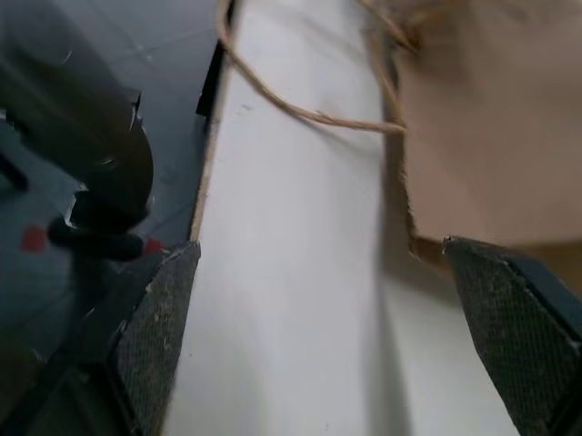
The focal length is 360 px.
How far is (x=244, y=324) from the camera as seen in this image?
111mm

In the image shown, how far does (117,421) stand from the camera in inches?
2.42

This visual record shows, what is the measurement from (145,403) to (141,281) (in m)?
0.02

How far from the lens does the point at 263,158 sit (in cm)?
14.3

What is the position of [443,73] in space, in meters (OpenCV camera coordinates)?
(0.080, -0.074, 0.181)

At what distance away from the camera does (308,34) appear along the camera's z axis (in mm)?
192

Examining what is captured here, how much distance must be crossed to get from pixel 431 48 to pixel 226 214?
151 mm

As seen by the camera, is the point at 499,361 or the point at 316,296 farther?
the point at 316,296

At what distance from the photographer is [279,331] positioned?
0.376 ft

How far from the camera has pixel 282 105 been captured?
15.9 centimetres

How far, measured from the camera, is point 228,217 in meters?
0.12

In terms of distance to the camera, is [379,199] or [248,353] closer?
[248,353]

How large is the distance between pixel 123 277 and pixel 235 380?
0.158 feet

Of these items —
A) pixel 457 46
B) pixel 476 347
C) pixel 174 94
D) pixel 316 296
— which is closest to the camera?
pixel 476 347

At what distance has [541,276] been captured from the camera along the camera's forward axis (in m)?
0.07

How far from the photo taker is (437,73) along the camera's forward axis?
18.2cm

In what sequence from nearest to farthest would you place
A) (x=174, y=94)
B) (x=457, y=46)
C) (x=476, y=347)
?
1. (x=476, y=347)
2. (x=457, y=46)
3. (x=174, y=94)

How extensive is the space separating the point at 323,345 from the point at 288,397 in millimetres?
20

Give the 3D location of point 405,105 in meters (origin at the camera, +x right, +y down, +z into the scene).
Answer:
(0.059, -0.055, 0.176)

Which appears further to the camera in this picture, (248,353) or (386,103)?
(386,103)

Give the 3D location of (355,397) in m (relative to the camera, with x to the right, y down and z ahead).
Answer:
(0.022, 0.058, 0.115)

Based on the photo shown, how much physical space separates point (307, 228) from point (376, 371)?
0.06 m

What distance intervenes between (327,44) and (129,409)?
0.627 ft
